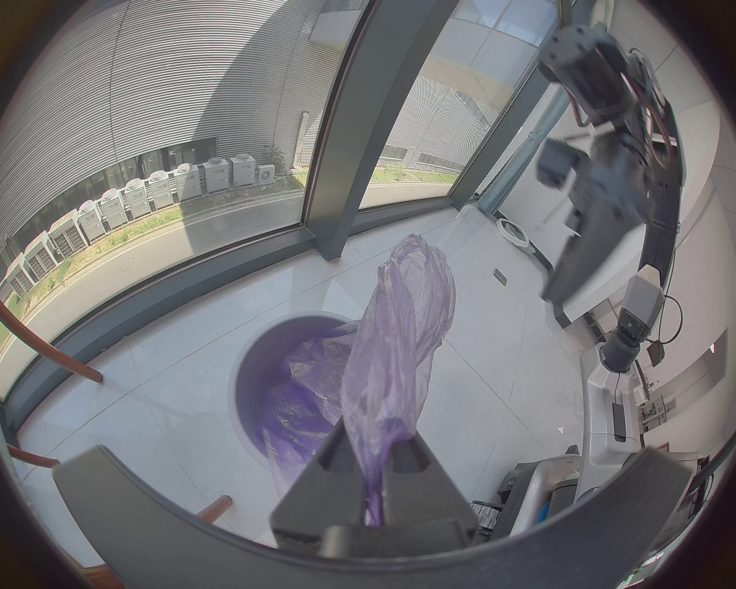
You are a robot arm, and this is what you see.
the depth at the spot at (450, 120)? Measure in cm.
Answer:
about 75.1 centimeters
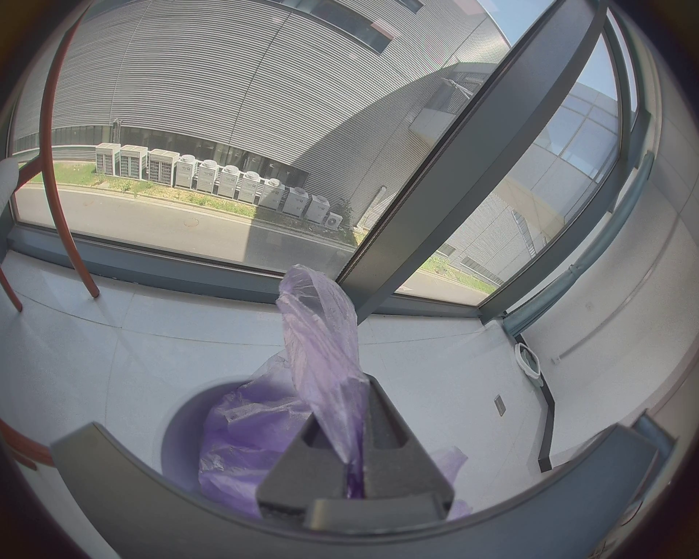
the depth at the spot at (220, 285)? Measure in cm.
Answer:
about 45.3 centimeters
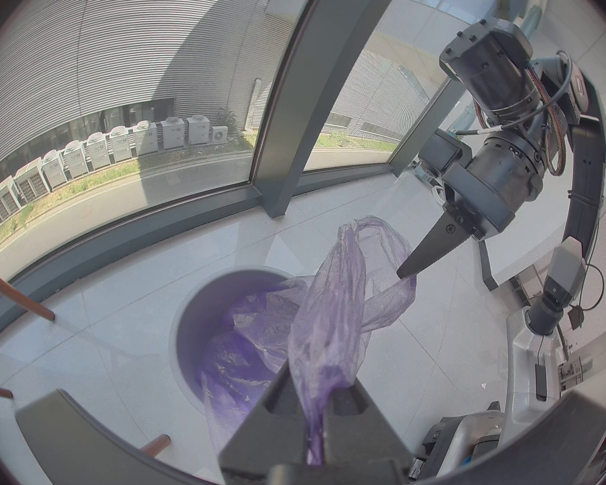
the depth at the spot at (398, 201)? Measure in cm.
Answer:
about 126.5 centimeters
